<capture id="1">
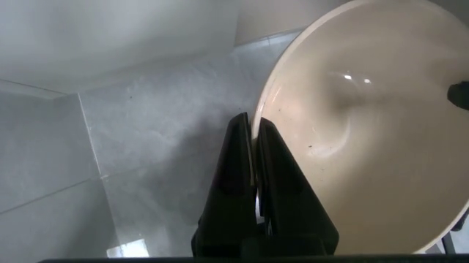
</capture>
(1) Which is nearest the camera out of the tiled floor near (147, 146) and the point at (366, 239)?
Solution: The point at (366, 239)
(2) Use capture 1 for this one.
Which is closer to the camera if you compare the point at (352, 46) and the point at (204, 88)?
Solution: The point at (352, 46)
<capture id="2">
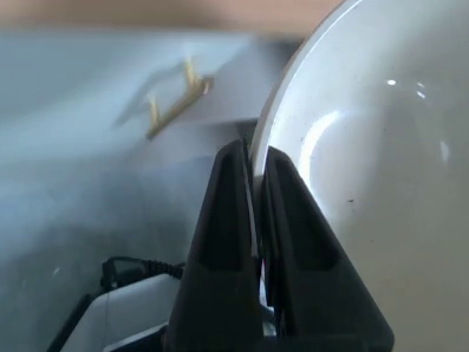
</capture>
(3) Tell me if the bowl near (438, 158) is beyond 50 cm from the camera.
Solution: No
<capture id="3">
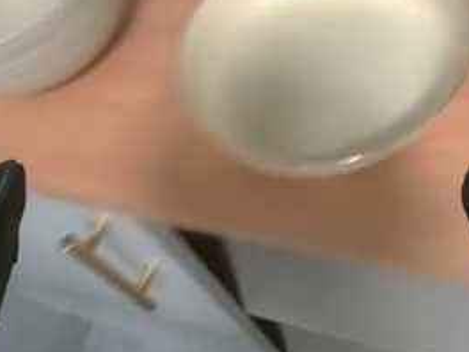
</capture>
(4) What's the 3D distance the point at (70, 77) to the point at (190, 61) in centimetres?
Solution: About 8.5 cm
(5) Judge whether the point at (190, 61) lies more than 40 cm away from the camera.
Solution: No
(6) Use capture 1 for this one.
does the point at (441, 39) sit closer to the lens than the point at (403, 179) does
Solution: Yes
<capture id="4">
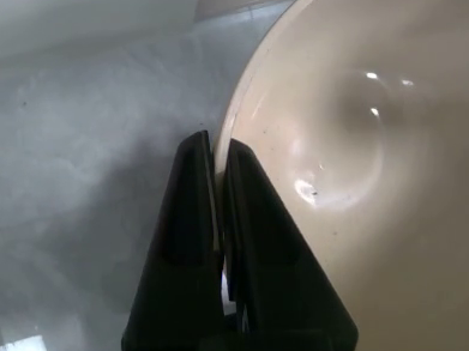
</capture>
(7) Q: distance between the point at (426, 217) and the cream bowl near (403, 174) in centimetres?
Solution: About 1.9 cm
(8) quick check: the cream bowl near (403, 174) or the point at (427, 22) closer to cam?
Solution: The point at (427, 22)
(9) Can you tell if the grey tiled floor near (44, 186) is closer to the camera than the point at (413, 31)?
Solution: No
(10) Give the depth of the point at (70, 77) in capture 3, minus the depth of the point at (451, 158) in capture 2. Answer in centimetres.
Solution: 16.7 cm
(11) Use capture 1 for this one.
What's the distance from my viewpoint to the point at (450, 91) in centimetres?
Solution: About 13.7 cm
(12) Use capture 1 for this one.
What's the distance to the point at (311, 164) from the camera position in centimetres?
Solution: About 16.2 cm
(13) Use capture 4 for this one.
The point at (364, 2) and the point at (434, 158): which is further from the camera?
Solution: The point at (434, 158)
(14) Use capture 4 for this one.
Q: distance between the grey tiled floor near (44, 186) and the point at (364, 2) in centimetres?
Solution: About 61.5 cm
